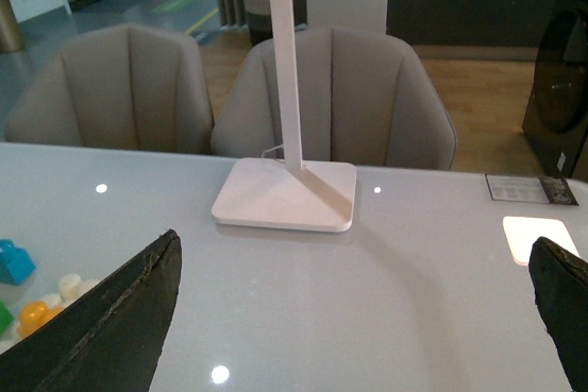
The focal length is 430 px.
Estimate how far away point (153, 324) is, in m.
0.085
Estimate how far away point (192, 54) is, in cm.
95.4
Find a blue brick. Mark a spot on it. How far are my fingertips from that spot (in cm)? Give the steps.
Where the fingertips would meet: pixel (353, 249), depth ≈ 10.0 cm
Blue brick: pixel (6, 263), depth ≈ 53.4 cm
Ahead = object depth − fingertip depth = 53.4 − 10.0 = 43.4 cm
Right of the fingertips ≈ -40.7 cm
Down from the fingertips ≈ 11.7 cm
Straight-line distance = √(ahead² + right² + down²) = √(43.4² + (-40.7)² + 11.7²) = 60.6 cm
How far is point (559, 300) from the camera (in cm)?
8.8
